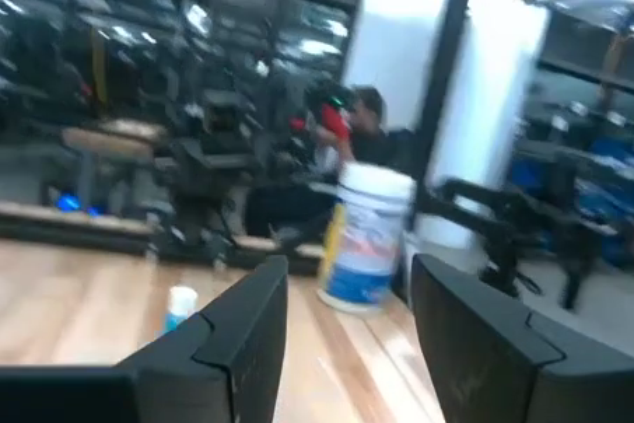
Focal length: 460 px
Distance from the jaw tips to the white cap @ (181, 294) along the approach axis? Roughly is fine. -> 26 cm.
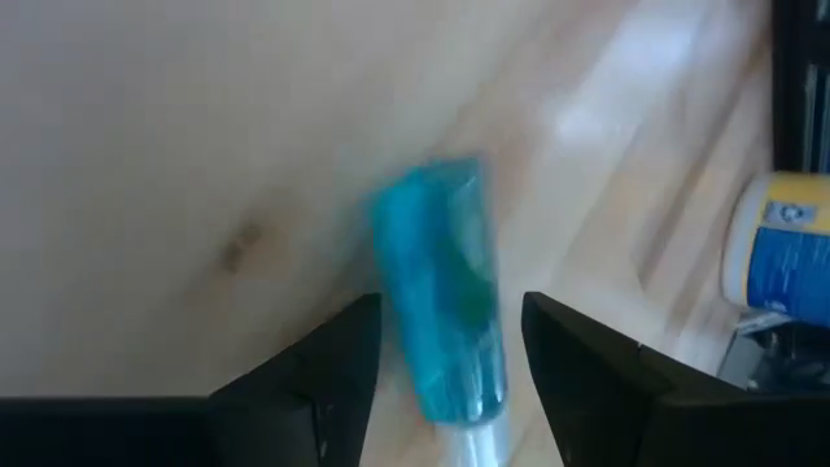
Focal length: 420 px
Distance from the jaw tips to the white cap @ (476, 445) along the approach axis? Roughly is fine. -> 2 cm.
